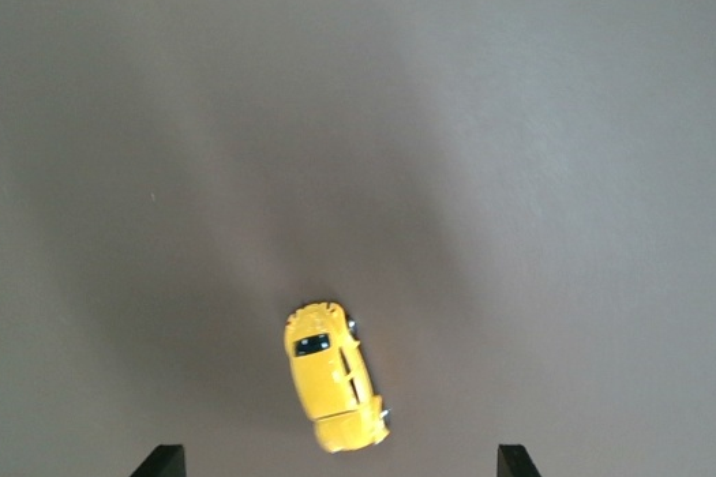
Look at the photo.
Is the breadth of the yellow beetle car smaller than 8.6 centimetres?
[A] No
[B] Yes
B
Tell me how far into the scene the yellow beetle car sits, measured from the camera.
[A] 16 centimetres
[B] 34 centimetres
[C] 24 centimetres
B
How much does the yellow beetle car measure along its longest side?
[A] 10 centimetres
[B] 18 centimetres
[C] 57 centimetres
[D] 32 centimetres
A
